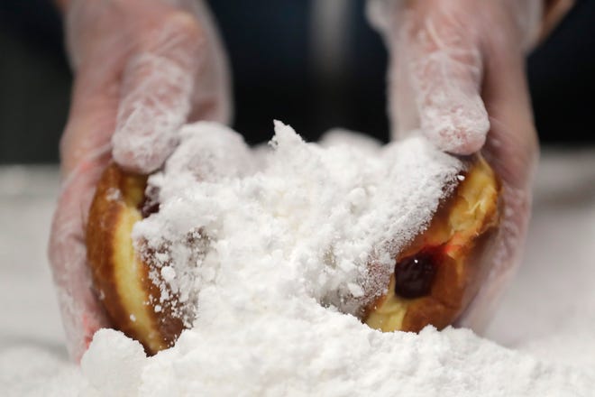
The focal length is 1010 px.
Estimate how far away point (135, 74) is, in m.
0.417
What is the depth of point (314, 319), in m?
0.316
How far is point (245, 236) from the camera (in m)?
0.327
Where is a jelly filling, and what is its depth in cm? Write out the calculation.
Pixel: (416, 273)
Opposite edges: (399, 295), (435, 249)
Span in the image = √((435 − 399)² + (295 − 249)²) = 58 px
Physical span ≈ 2.0 cm
Distance from the camera = focal length × physical span ÷ span in the image = 1010 × 2.0 ÷ 58 = 34.8 cm
